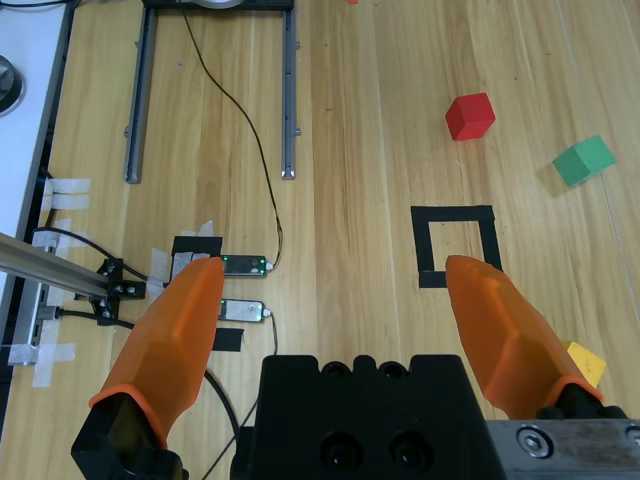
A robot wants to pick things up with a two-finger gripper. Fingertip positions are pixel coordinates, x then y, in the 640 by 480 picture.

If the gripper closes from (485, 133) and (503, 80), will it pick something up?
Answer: No

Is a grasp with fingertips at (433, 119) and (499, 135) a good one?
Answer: Yes

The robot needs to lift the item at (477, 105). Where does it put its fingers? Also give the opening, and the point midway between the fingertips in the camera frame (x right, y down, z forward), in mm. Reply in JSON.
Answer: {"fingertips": [[439, 118], [492, 129]], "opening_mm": 70, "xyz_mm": [189, -160, 504]}

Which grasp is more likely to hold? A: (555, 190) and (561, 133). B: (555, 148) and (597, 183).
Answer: B

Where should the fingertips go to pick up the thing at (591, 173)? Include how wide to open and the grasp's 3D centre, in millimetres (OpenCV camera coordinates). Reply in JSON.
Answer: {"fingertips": [[566, 143], [589, 191]], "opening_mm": 69, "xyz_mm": [329, -104, 494]}

